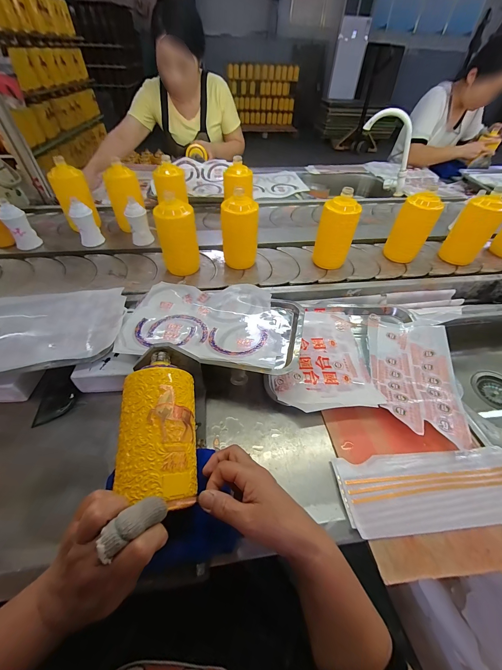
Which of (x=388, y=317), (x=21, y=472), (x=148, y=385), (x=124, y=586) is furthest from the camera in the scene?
(x=388, y=317)

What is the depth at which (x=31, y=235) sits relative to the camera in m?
0.674

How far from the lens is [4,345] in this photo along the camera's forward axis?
0.471 metres

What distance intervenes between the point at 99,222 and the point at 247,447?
30.87 inches

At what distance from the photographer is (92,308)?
543 millimetres

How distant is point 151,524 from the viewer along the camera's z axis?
0.741 ft

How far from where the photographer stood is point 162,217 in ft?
1.894

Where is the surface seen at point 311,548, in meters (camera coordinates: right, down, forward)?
(0.057, 0.201, 0.246)

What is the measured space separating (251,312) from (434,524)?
43.0cm

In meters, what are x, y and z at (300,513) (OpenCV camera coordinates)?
(0.049, 0.177, 0.259)

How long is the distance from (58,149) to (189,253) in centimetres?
143.9

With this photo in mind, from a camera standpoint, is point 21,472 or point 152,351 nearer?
point 152,351

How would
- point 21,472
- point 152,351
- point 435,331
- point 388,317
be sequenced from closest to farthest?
1. point 152,351
2. point 21,472
3. point 435,331
4. point 388,317

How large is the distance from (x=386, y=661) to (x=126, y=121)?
5.134ft

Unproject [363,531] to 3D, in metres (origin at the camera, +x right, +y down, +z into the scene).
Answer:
(0.139, 0.242, 0.323)

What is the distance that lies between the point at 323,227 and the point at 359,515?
595 millimetres

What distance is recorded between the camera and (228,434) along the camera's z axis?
41.4 cm

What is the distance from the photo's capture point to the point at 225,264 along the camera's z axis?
70.2cm

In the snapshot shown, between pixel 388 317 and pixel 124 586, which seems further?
pixel 388 317

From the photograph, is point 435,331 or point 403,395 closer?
point 403,395

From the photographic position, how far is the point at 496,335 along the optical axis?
0.761 m

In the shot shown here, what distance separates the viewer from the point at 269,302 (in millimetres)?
554

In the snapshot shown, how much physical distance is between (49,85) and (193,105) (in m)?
0.857
